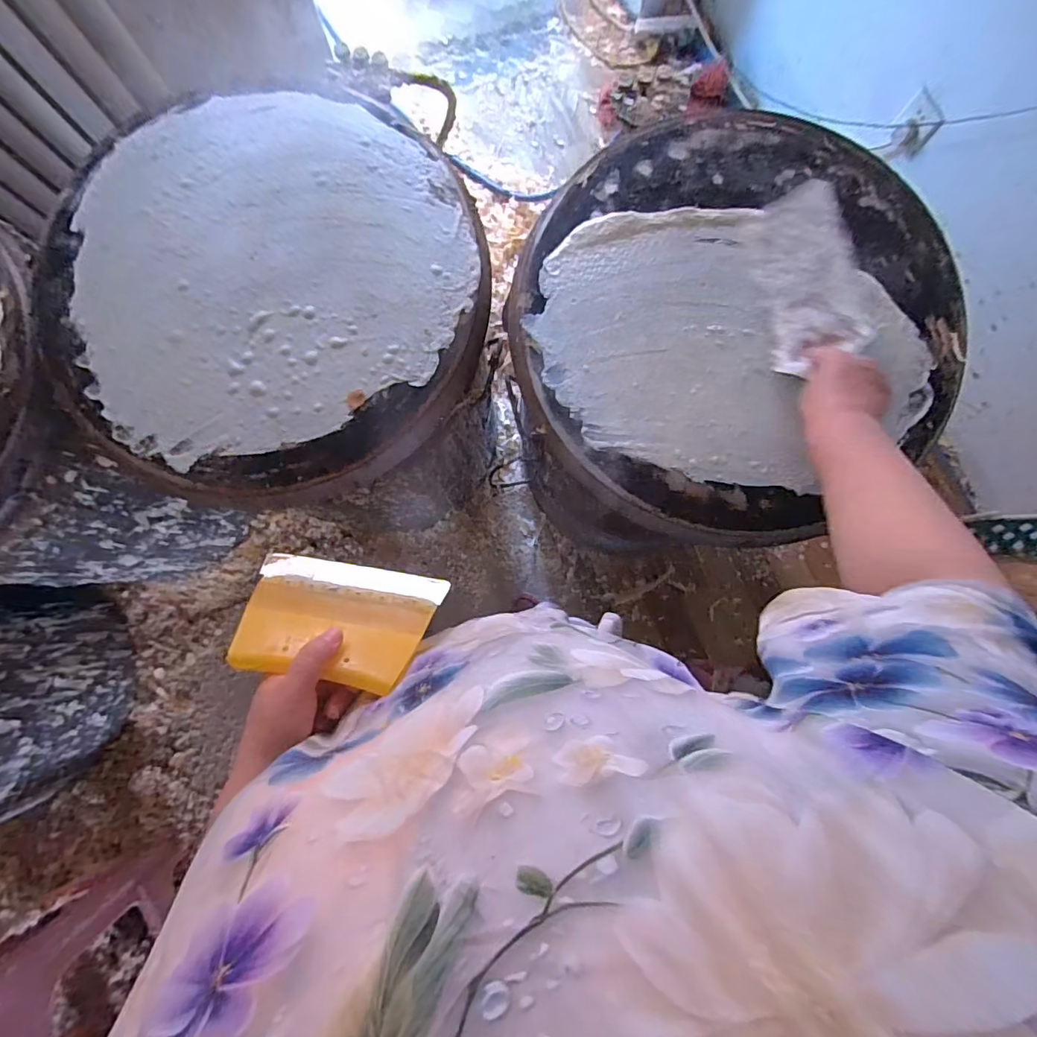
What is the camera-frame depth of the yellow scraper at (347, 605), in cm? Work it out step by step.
Opposite edges: (245, 608), (421, 642)
Physical size across the view ≈ 15.1 cm
Size in the image = √((421 − 245)² + (642 − 608)²) = 179 px
Focal length ≈ 500 px
Depth = focal length × physical size / size in the image = 500 × 15.1 / 179 = 42.2 cm
